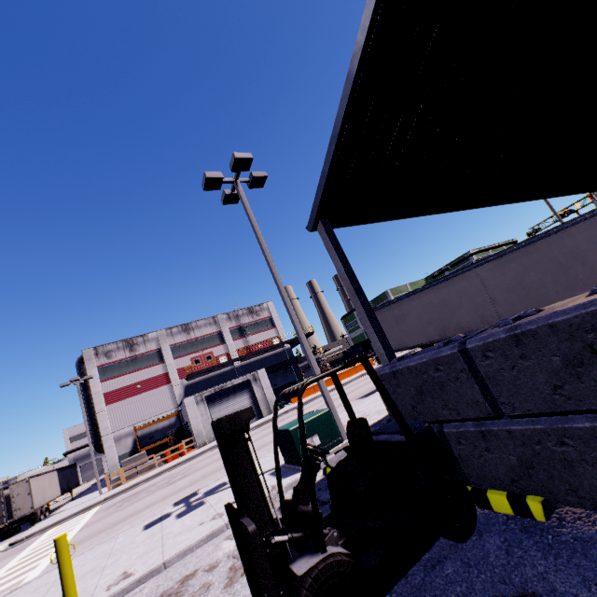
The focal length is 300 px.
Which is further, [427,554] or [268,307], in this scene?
[268,307]

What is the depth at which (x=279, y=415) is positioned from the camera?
92.4 ft

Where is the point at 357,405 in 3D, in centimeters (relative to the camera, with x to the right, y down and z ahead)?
(278, 501, 1402)

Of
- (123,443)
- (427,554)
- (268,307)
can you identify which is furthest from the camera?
(268,307)

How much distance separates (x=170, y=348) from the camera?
38656 mm

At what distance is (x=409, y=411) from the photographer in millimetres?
4758

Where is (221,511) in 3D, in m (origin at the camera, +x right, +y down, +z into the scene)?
(-1.86, 5.16, 7.23)

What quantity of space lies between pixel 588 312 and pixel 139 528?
11813 mm

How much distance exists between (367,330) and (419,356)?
88.8 inches

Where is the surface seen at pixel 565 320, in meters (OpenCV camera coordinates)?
(2.50, 0.21, 2.80)

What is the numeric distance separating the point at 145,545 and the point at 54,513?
29.0 meters

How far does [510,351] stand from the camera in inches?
129

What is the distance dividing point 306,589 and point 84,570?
8309 mm

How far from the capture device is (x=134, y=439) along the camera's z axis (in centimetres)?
3334

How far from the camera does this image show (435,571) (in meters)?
3.01

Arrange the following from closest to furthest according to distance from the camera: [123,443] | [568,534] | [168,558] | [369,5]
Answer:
[568,534] → [369,5] → [168,558] → [123,443]

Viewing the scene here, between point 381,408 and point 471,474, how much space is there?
734 cm

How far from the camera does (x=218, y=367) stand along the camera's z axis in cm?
3694

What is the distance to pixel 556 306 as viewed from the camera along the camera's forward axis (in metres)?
3.23

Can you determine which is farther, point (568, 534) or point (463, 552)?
point (463, 552)

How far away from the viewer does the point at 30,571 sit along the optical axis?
1070cm

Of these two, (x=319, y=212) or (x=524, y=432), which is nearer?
(x=524, y=432)

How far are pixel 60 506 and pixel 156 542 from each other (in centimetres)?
4347
